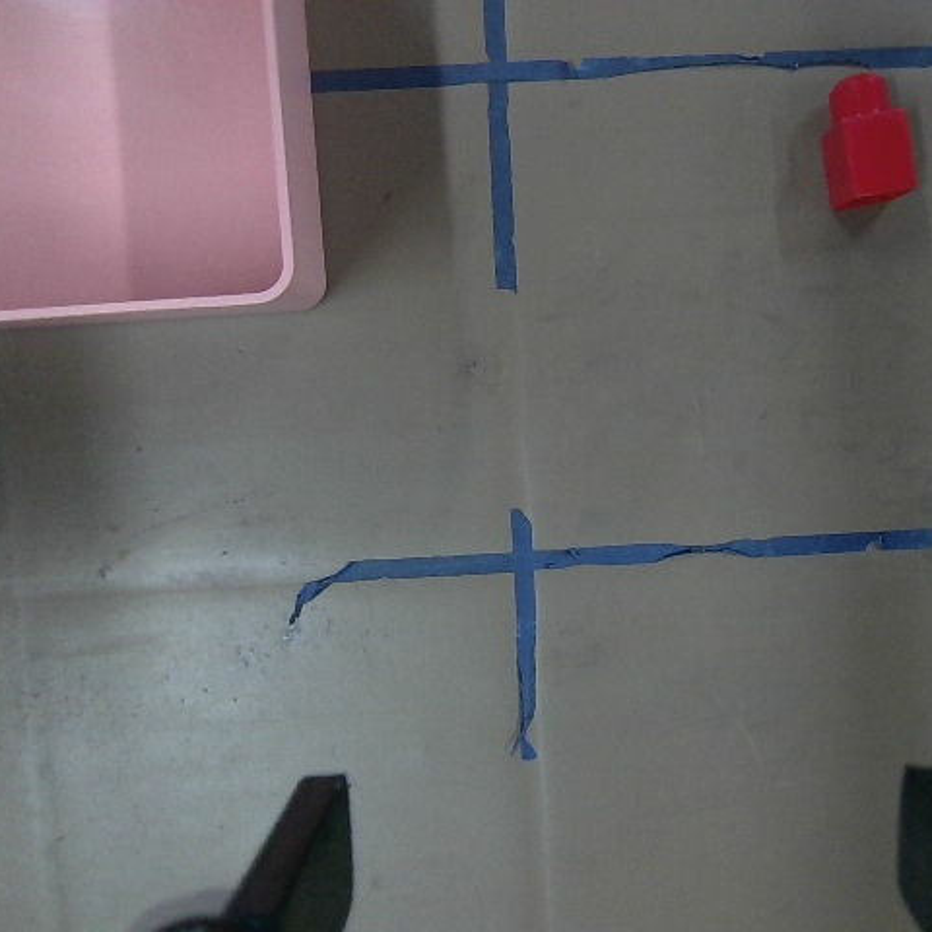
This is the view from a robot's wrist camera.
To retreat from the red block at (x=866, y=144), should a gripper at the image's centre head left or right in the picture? left
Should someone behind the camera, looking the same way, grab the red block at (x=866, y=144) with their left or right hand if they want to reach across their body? left
